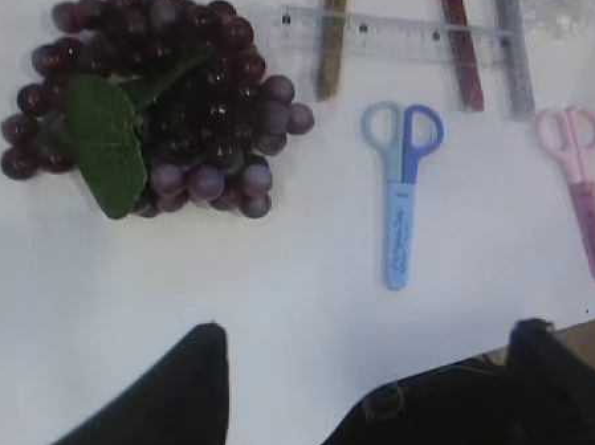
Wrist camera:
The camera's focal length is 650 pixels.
**Is the grape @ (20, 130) thinner than 4 cm in width? Return a boolean.**
true

**Say right or left: which way should the grape move to be centred horizontally in this photo?**
right

**In this wrist photo, which way must the green leaf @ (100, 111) be shifted sideways to sit at the horizontal centre?**
right

